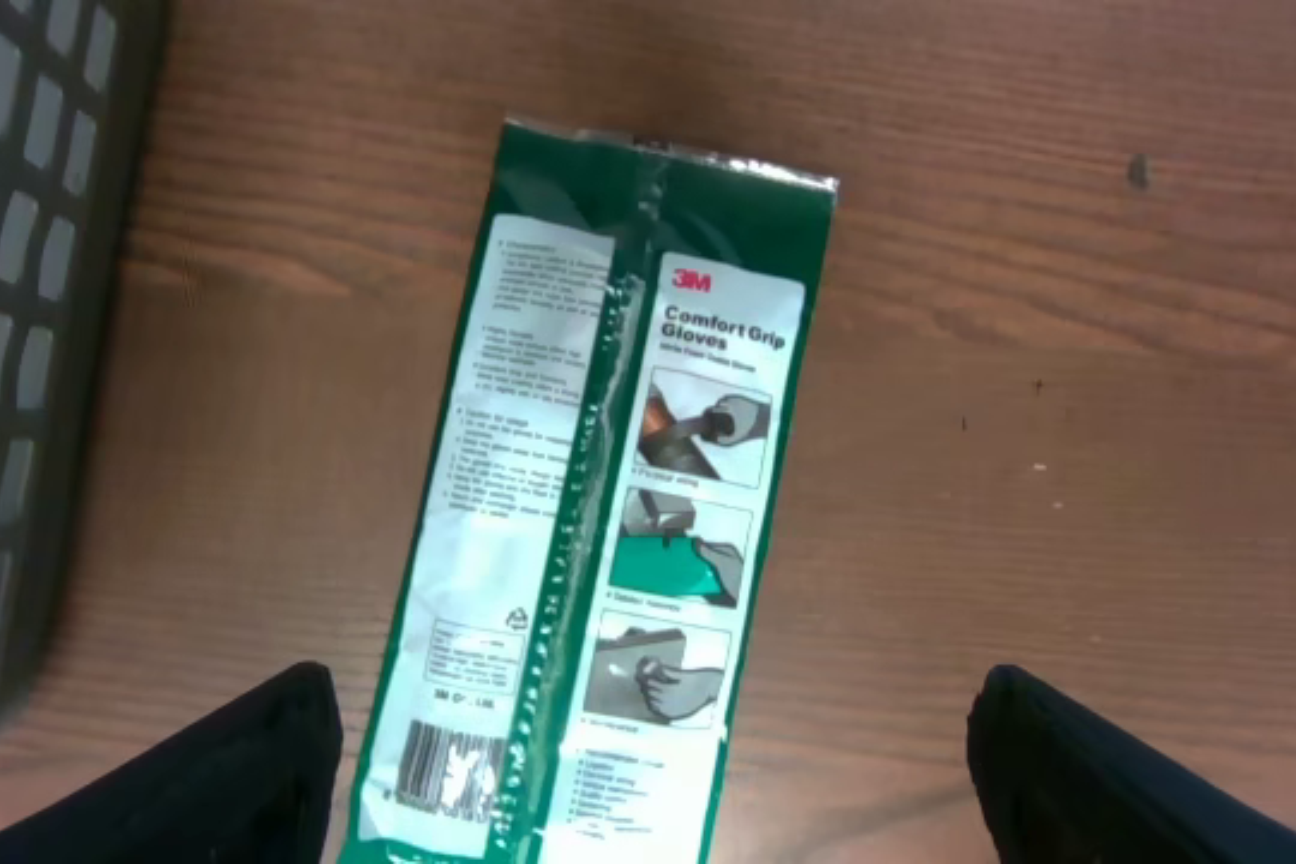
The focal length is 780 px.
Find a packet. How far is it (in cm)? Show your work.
Location: (543, 754)
Endpoints: (426, 487), (767, 554)
Span in pixels = sqrt((767 - 426)^2 + (554 - 487)^2) = 348 px
Physical span: about 14.0 cm
Depth = focal length * physical span / span in pixels = 780 * 14.0 / 348 = 31.4 cm
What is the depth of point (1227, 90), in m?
0.36
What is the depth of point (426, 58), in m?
0.32
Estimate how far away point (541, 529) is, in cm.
30.9
